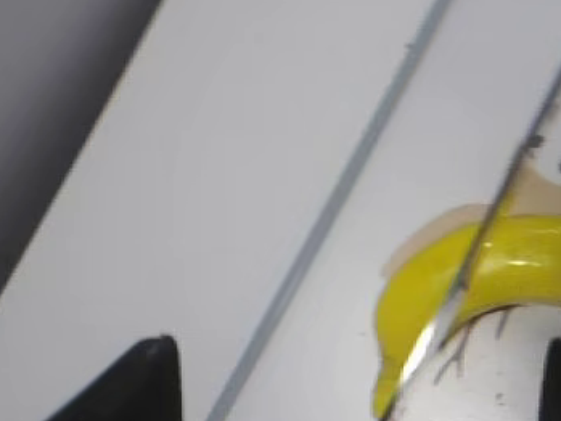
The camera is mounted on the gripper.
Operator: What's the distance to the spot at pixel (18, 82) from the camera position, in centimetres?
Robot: 43.3 centimetres
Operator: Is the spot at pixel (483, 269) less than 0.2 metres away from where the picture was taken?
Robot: Nope
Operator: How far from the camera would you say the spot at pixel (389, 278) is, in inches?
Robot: 13.4 inches
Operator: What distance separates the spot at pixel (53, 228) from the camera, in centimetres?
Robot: 42.9 centimetres
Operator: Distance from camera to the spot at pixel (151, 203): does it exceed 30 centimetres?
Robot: Yep
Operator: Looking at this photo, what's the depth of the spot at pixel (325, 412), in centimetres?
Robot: 34.4 centimetres
